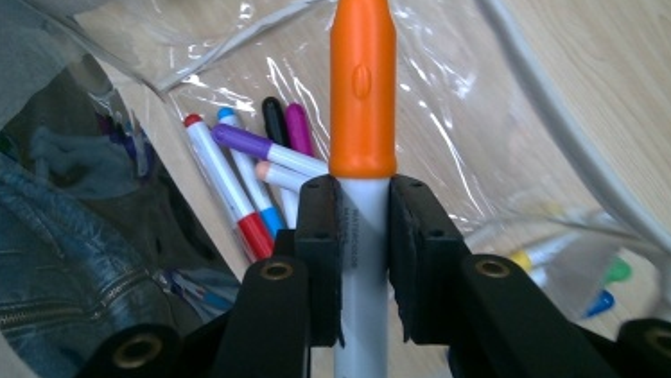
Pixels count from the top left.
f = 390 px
Prompt: How far is the orange-capped marker near x=363, y=79 to the spot at pixel x=567, y=178?
Response: 0.290 metres.

Prompt: Camera-to-orange-capped marker near x=363, y=79 range?
Response: 0.095 metres.

Prompt: What's the camera depth reading for the spot at pixel x=567, y=178?
Response: 0.320 metres.

Prompt: Give an estimate of the distance between the spot at pixel x=185, y=22 and the spot at pixel x=313, y=34.
Response: 0.109 metres.

Prompt: The spot at pixel x=286, y=31 — depth?
Response: 0.325 metres.

Prompt: Measure how far the spot at pixel x=151, y=224 and the spot at pixel x=569, y=205 are from each other.
Response: 0.347 metres.

Prompt: Compute the norm of the vector from the spot at pixel x=444, y=60 to the spot at pixel x=286, y=31.
Response: 0.135 metres.

